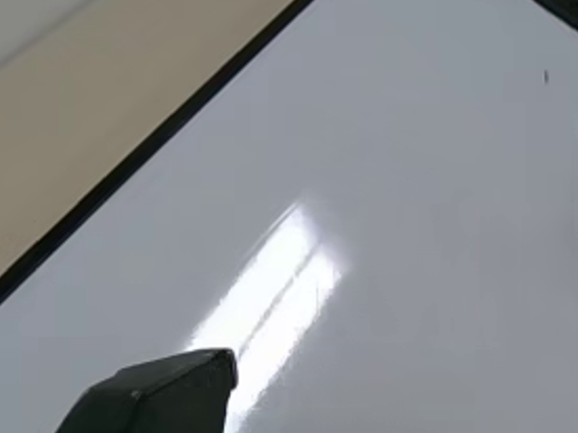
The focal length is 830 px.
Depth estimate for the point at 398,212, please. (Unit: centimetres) 23.9
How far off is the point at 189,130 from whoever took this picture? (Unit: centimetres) 24.0
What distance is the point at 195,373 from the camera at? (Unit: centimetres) 9.3
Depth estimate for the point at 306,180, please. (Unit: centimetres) 23.9
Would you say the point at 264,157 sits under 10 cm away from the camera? nope
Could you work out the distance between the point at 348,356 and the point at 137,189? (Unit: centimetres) 7.0
